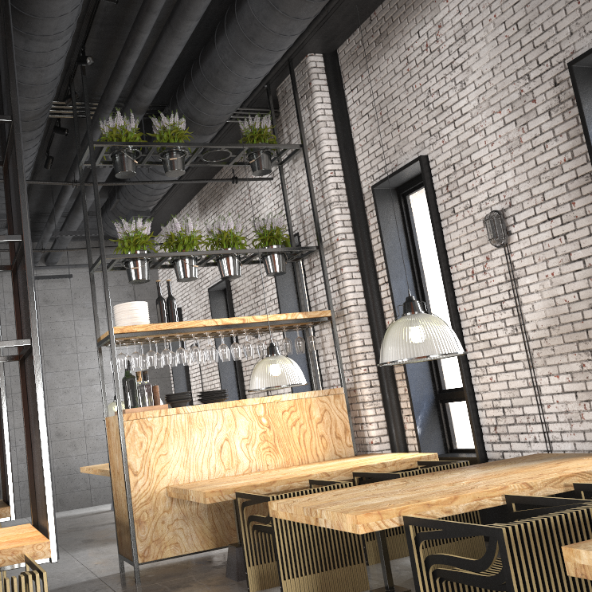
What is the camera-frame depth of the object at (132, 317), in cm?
680.2
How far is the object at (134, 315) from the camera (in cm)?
680.5
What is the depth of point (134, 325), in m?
6.769
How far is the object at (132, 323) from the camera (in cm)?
679.2
